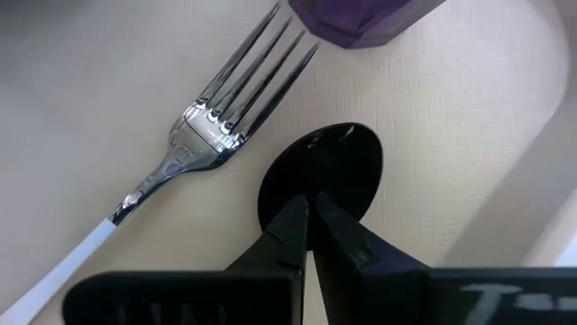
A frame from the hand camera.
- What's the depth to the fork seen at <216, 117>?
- 11.5 centimetres
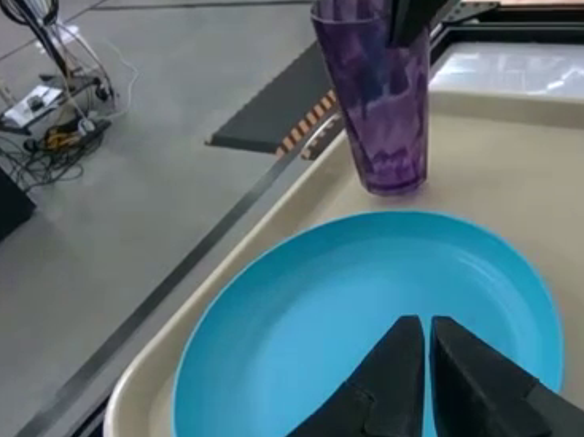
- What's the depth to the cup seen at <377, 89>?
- 39.2 centimetres
